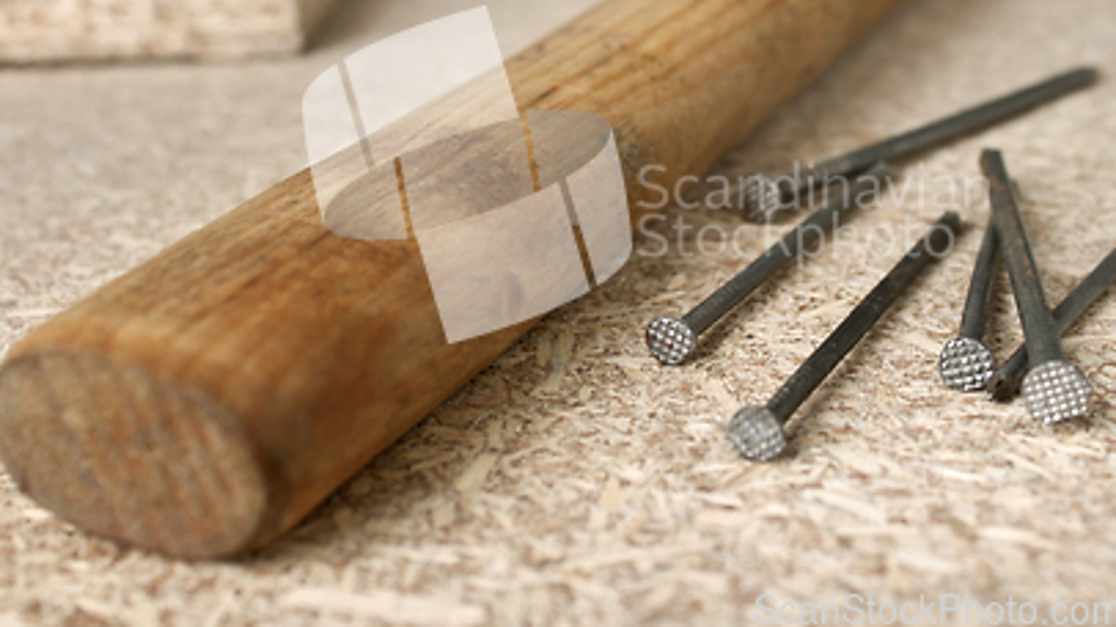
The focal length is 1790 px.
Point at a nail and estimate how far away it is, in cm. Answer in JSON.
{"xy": [902, 147], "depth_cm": 29.7}
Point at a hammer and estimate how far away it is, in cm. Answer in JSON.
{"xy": [674, 92], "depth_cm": 27.5}
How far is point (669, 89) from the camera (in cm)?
27.4
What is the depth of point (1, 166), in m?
0.313
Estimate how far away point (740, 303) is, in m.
0.259
